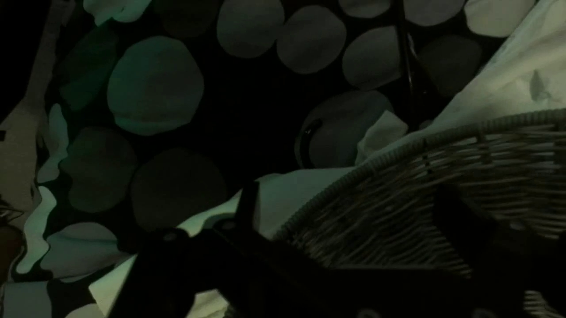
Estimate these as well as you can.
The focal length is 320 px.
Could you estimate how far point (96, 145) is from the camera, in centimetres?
Around 28.7 cm.
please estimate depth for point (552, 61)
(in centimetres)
Around 22.2 cm.
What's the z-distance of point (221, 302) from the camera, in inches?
Around 9.6 in.
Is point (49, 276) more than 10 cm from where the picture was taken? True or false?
True.
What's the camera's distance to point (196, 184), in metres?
Around 0.274 m.
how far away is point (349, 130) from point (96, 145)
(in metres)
Around 0.220 m.
